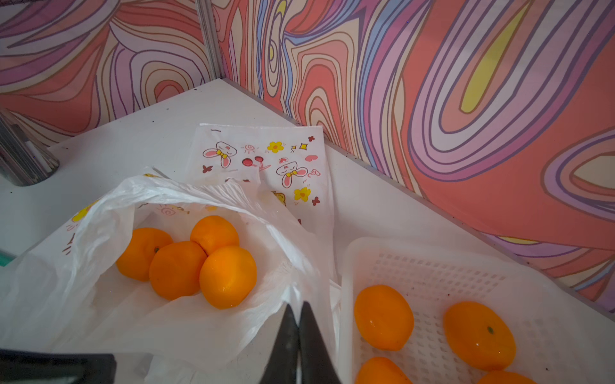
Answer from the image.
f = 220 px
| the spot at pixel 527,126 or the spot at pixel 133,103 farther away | the spot at pixel 133,103 |
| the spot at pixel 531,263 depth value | 42.1 cm |
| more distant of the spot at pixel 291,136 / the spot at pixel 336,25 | the spot at pixel 291,136 |
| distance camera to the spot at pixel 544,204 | 36.6 cm |
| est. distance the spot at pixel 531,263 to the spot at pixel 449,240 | 16.6 cm |
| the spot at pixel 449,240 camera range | 42.1 cm |
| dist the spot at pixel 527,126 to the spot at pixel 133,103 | 94.5 cm |
